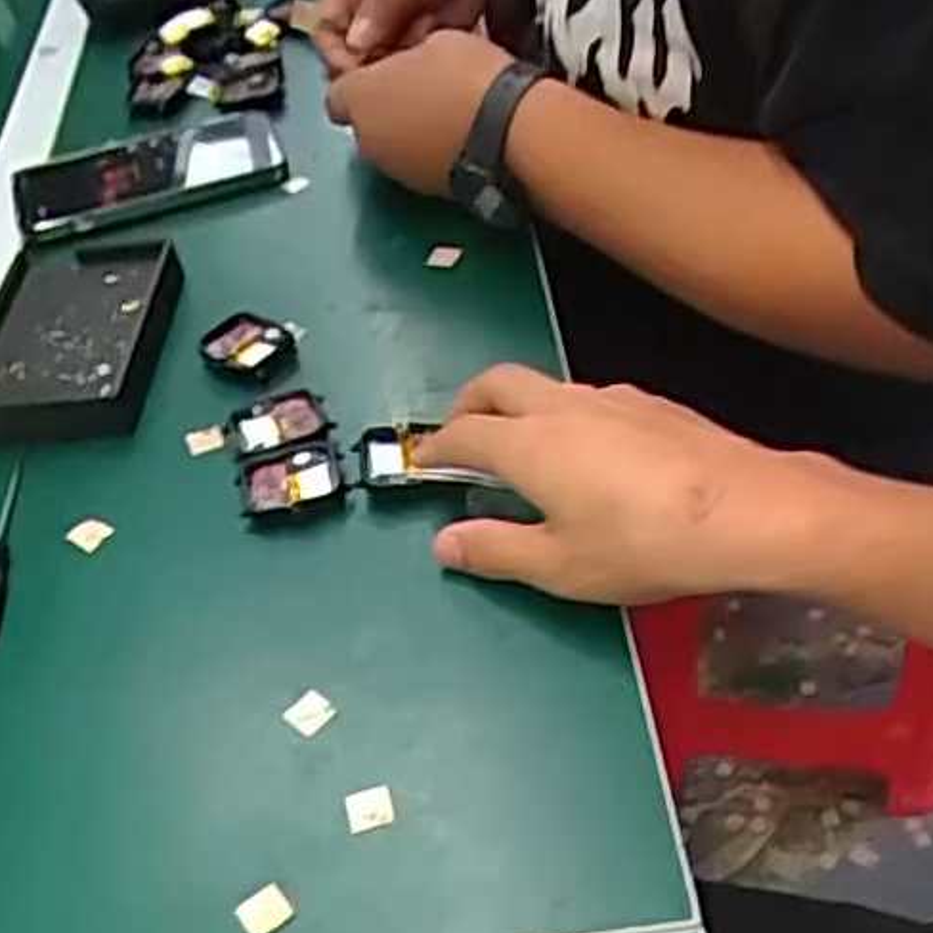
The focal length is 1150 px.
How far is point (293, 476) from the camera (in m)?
0.50
